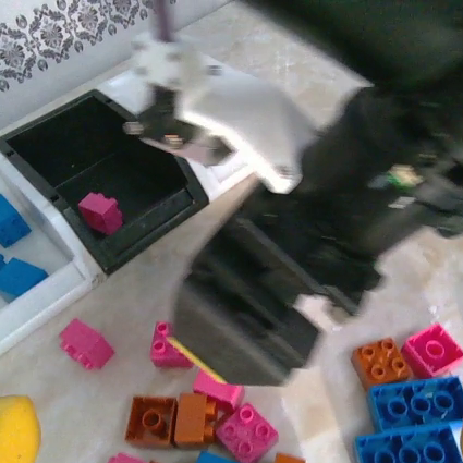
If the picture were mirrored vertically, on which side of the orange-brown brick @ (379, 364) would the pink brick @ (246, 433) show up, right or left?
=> left
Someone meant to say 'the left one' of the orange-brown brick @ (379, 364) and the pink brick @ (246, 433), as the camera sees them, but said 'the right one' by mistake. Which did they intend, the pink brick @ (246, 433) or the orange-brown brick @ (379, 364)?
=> the pink brick
